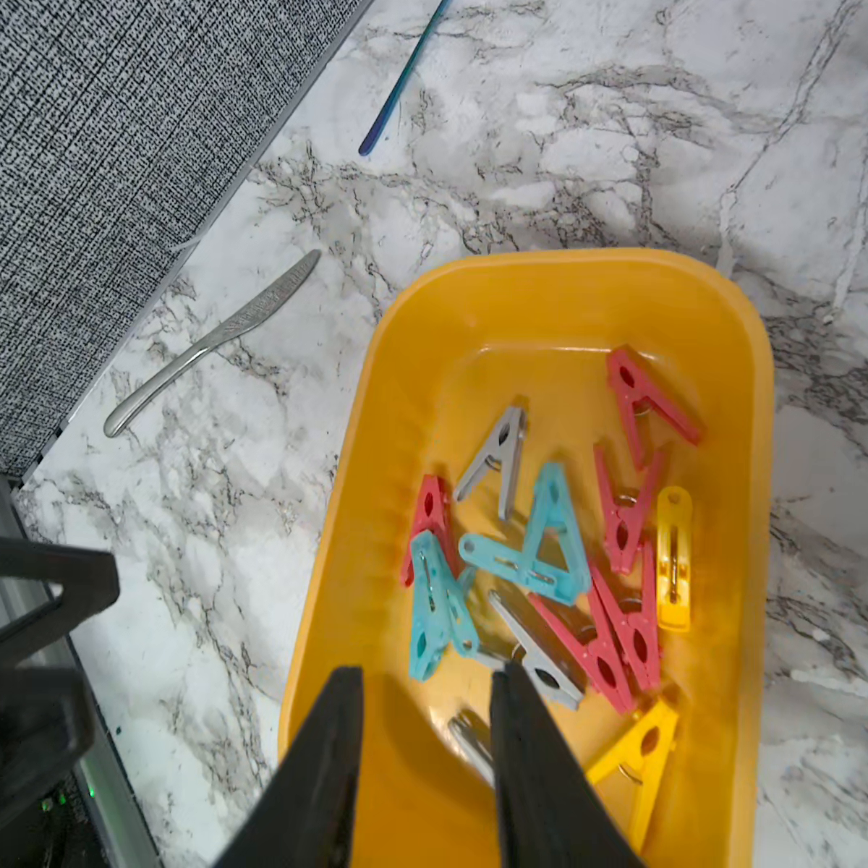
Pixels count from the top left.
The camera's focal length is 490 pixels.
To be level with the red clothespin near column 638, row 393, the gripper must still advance 0.152 metres.
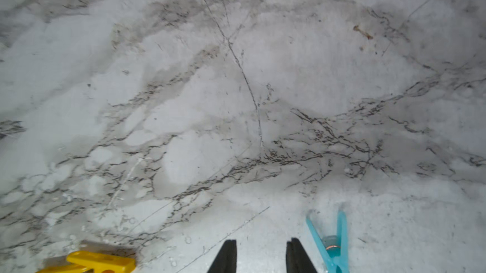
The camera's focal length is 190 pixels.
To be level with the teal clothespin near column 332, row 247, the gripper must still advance 0.038 metres.
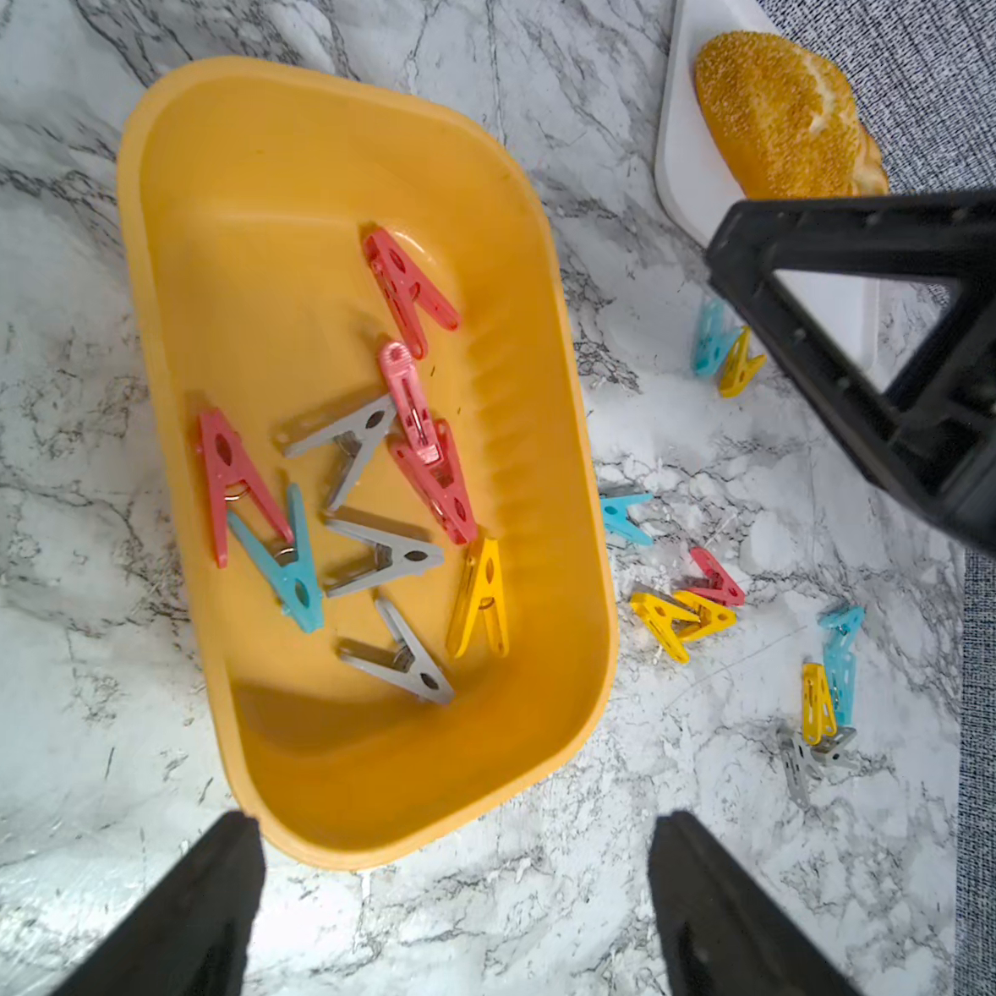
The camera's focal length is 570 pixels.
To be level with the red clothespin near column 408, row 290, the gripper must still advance 0.212 metres.
